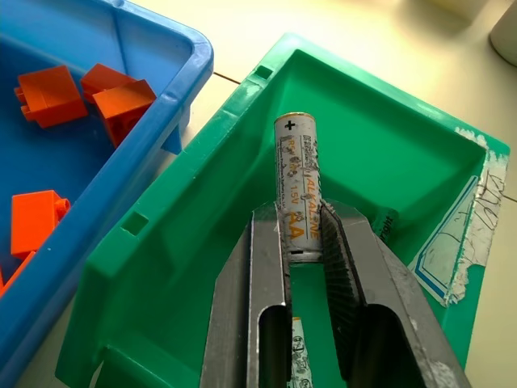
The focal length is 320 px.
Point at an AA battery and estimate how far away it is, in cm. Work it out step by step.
Pixel: (299, 184)
Endpoints: (277, 188), (319, 186)
Apparent size = sqrt((319 - 277)^2 + (188 - 186)^2) = 42 px
Real size ≈ 1.4 cm
Depth = focal length * real size / apparent size = 320 * 1.4 / 42 = 10.7 cm
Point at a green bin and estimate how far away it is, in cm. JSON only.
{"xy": [186, 267], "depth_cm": 18.0}
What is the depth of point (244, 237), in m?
0.077
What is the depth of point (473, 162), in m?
0.167
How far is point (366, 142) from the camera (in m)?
0.191
